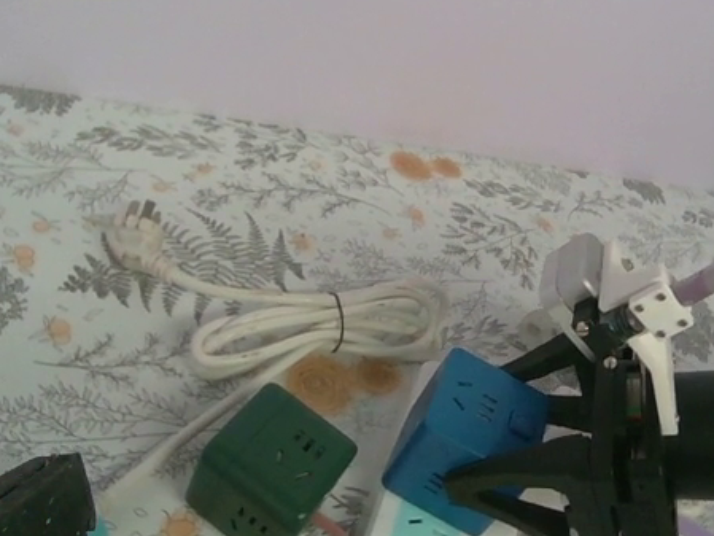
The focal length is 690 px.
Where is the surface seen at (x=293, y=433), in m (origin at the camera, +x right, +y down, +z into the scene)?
(-0.030, 0.079, 0.335)

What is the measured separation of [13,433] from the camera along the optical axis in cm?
34.9

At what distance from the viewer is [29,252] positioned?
0.425 meters

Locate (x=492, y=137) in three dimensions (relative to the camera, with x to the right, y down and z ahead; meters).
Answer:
(0.134, -0.129, 0.670)

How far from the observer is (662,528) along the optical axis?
27.8 centimetres

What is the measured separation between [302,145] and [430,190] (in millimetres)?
118

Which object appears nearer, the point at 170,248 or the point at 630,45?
the point at 170,248

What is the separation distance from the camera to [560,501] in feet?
1.105

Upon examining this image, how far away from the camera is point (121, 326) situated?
411 mm

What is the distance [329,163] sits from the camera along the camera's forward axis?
58.7 cm

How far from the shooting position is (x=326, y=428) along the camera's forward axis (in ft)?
1.127

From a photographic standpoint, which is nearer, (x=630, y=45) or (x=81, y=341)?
(x=81, y=341)

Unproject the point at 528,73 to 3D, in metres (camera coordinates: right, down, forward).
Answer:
(0.158, -0.179, 0.619)

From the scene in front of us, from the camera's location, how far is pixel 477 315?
52.0cm

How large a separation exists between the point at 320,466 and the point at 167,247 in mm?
205

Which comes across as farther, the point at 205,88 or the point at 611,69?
the point at 611,69

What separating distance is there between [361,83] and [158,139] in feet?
0.580

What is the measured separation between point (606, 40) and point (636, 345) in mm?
432

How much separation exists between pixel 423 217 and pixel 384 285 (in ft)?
0.491

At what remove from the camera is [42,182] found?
0.466 metres

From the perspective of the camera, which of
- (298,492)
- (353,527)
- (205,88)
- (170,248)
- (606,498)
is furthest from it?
(205,88)

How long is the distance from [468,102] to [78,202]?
0.350m

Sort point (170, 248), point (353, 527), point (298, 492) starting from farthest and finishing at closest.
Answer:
point (170, 248), point (353, 527), point (298, 492)
